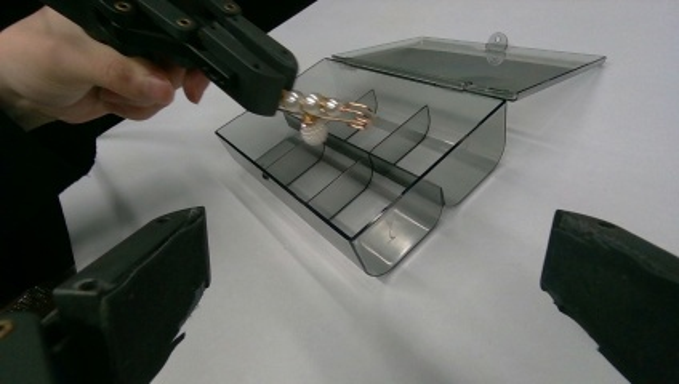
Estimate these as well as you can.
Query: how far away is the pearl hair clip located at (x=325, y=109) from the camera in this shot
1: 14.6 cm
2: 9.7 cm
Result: 1
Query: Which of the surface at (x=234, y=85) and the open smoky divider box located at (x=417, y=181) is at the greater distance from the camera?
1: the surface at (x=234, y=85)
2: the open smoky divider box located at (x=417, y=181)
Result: 2
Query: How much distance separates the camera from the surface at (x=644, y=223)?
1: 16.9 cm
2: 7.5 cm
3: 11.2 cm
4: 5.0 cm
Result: 1
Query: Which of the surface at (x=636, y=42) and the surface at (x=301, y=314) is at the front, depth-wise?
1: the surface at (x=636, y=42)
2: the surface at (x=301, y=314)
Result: 2
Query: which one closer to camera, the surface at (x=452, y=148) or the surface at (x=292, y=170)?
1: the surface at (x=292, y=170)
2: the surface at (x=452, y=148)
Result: 2
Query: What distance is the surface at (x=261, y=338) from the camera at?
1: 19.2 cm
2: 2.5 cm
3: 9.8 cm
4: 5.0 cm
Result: 1
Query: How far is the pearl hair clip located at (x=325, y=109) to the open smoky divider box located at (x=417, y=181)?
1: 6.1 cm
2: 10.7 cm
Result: 1
